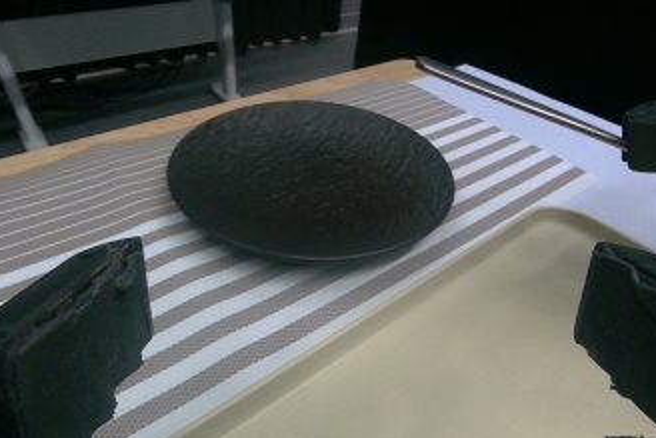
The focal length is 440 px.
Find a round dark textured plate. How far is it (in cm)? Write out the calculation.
Position in the image: (309, 175)
Edge pixels: (169, 181), (453, 181)
Size in the image = 453 - 169 = 284 px
Real size ≈ 20.3 cm
Depth = focal length × real size / size in the image = 440 × 20.3 / 284 = 31.5 cm
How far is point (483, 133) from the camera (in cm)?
43.3
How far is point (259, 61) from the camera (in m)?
2.211
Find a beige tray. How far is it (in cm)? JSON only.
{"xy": [457, 369], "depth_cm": 22.4}
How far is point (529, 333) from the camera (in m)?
0.246
